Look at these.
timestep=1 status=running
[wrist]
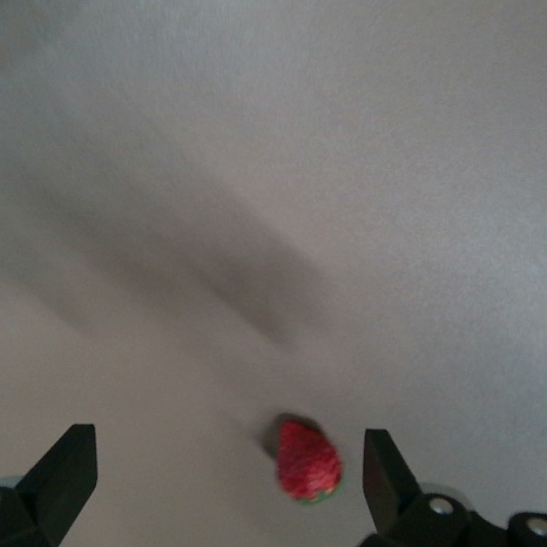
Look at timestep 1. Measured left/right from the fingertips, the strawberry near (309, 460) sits 3 centimeters right.
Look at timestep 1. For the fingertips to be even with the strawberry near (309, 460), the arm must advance 4 centimeters.
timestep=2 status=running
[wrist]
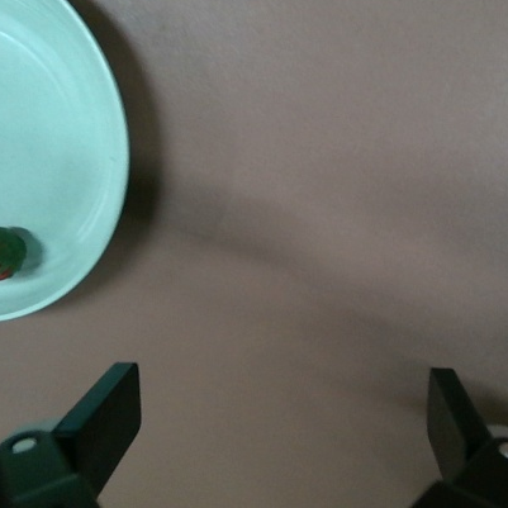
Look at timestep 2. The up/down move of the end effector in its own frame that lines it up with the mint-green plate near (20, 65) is 13 centimeters up.
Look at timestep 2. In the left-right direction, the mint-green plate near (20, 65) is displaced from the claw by 14 centimeters left.
